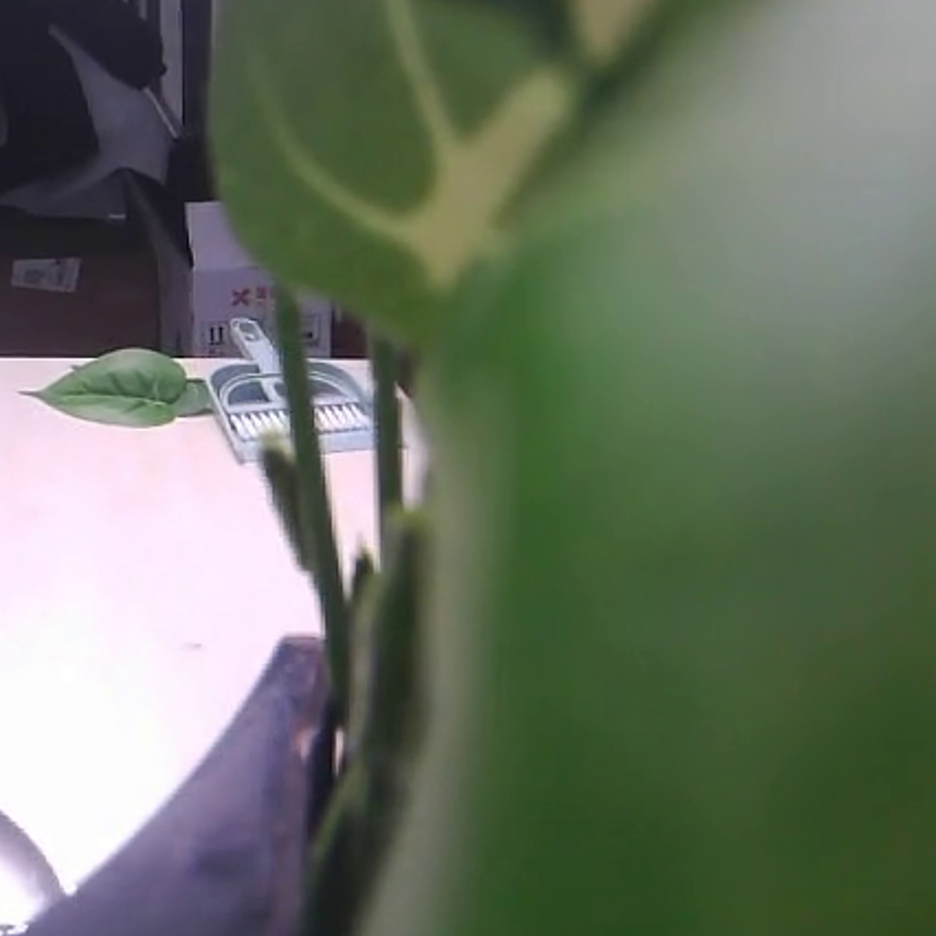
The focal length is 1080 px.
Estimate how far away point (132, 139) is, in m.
2.06
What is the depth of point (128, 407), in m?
0.72
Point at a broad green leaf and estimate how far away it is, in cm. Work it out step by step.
Location: (128, 390)
Opposite edges: (42, 388), (187, 388)
Apparent span = 187 - 42 = 145 px
Actual span ~ 9.8 cm
Depth = focal length * actual span / apparent span = 1080 * 9.8 / 145 = 73.0 cm
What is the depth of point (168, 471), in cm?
64.0
